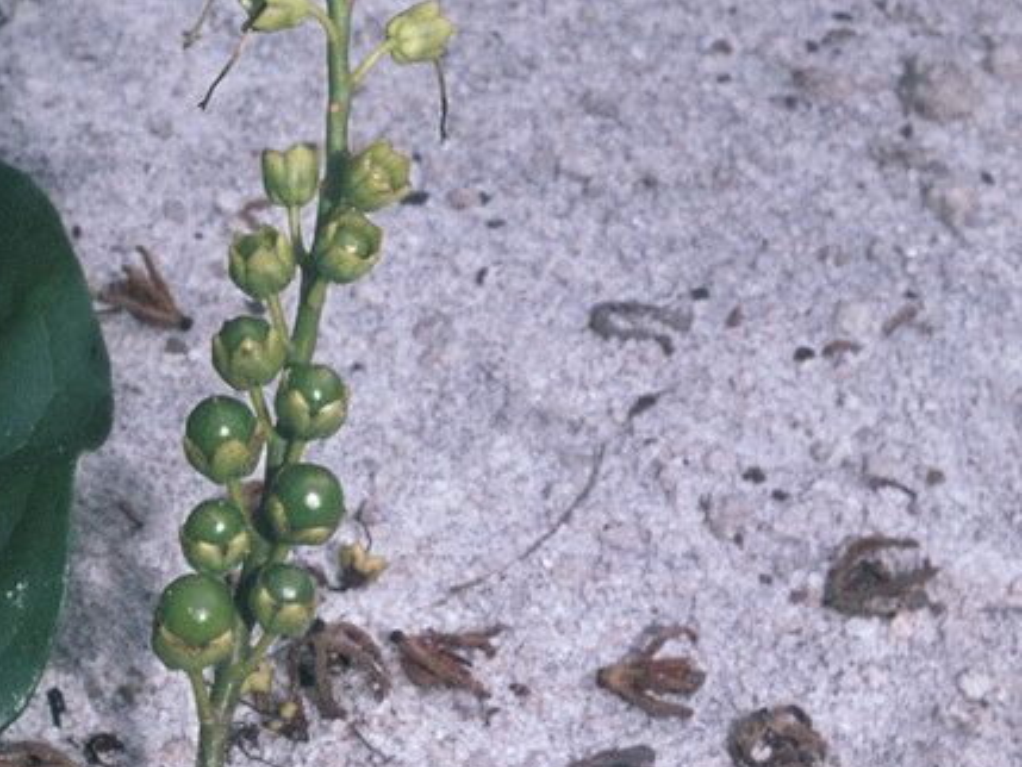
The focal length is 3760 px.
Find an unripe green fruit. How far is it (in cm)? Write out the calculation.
Position in the image: (196, 622)
Opposite edges: (179, 668), (213, 577)
Size in pixels = sqrt((213 - 179)^2 + (668 - 577)^2) = 97 px
True size: about 1.2 cm
Depth = focal length * true size / size in pixels = 3760 * 1.2 / 97 = 46.5 cm
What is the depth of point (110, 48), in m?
0.673
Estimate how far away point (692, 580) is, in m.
0.571
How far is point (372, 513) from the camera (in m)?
0.581
